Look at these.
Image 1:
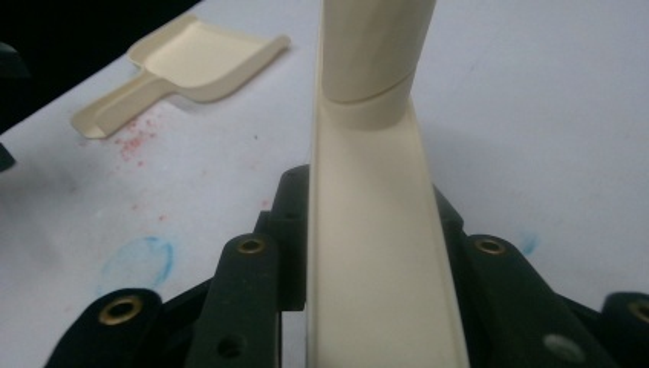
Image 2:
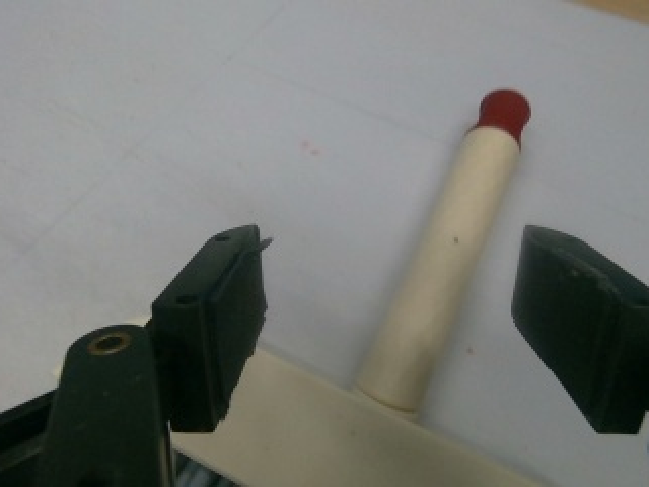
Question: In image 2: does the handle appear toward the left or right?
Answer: Right

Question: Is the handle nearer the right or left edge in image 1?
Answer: Left

